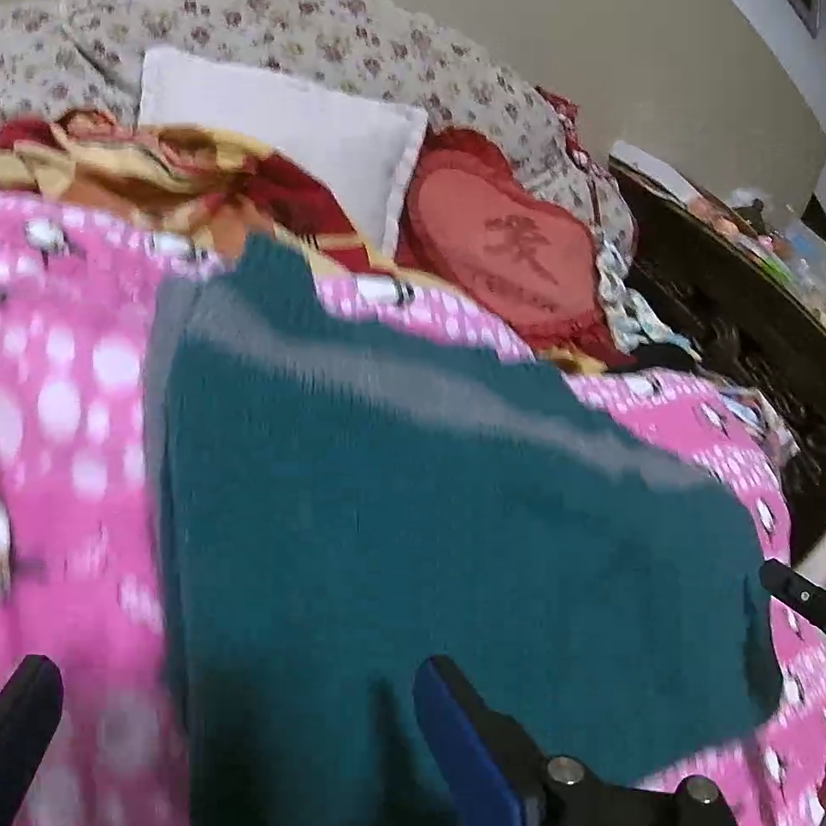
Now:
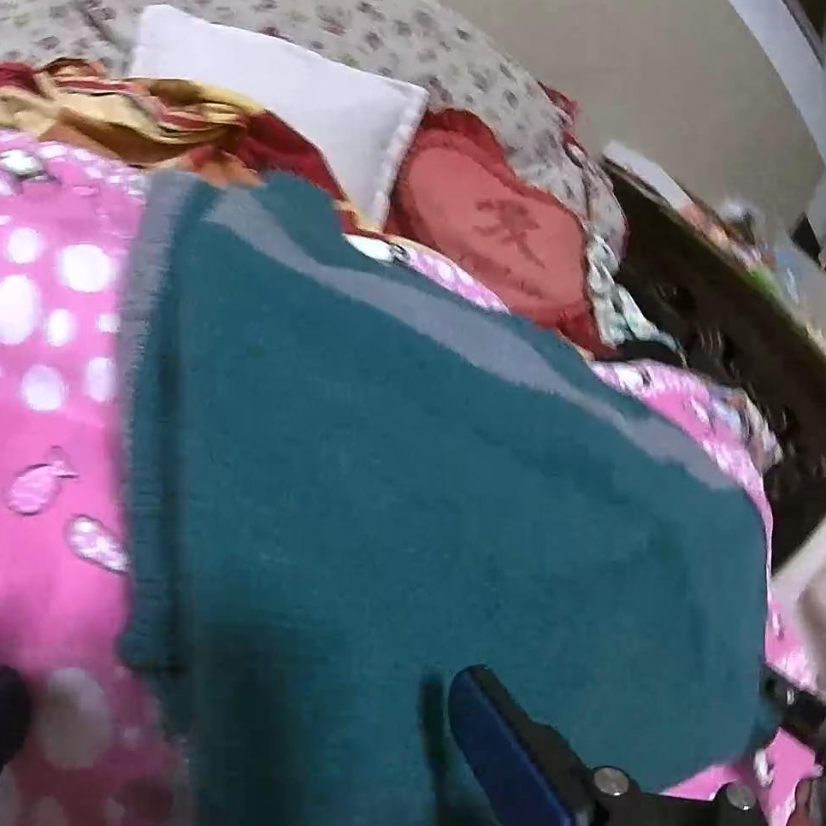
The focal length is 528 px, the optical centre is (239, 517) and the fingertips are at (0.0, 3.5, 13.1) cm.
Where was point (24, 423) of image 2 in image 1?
[75, 506]
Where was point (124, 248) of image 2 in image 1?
[145, 340]
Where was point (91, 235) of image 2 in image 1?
[117, 327]
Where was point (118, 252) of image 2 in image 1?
[141, 347]
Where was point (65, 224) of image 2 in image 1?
[93, 319]
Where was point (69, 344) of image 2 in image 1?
[107, 436]
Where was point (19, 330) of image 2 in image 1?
[64, 427]
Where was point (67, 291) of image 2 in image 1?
[102, 387]
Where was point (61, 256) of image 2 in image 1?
[93, 356]
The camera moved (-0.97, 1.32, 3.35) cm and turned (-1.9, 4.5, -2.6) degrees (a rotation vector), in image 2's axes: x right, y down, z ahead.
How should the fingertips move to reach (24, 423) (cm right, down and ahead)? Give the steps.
In image 1: (75, 506)
Lens distortion: too large to triangulate
Depth ≈ 13.6 cm
Right of the camera ≈ -6.0 cm
Down from the camera ≈ -2.6 cm
Offset = (right, down, depth) - fingertips = (-6.0, -2.6, 13.6) - (0.0, 3.5, 13.1) = (-6.0, -6.1, 0.5) cm
Between the fingers? no
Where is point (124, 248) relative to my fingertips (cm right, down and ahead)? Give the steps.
In image 1: (145, 340)
Lens distortion: too large to triangulate
Depth ≈ 15.9 cm
Right of the camera ≈ -3.9 cm
Down from the camera ≈ -9.1 cm
Offset = (right, down, depth) - fingertips = (-3.9, -9.1, 15.9) - (0.0, 3.5, 13.1) = (-3.9, -12.6, 2.8) cm
Between the fingers? no
